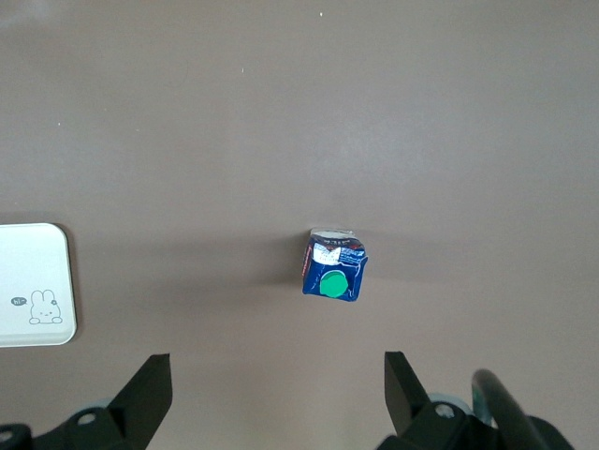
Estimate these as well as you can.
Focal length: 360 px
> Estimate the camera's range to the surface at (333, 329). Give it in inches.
About 25.6 inches from the camera.
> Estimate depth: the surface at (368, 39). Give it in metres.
About 0.590 metres.
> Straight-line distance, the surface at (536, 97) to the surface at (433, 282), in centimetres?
About 35.3 centimetres apart.
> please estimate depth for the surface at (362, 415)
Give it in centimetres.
Close to 66.9 centimetres.
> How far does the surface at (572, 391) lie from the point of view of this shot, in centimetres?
The depth is 65.8 centimetres.
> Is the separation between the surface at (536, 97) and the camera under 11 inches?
no
